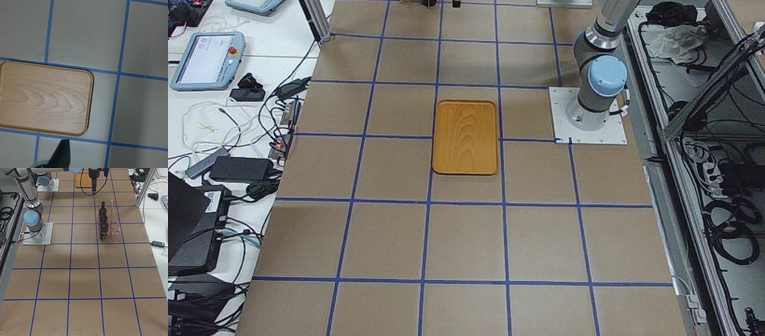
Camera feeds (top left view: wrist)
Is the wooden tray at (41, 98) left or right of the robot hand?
left
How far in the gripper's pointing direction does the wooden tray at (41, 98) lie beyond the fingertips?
approximately 37.6 cm
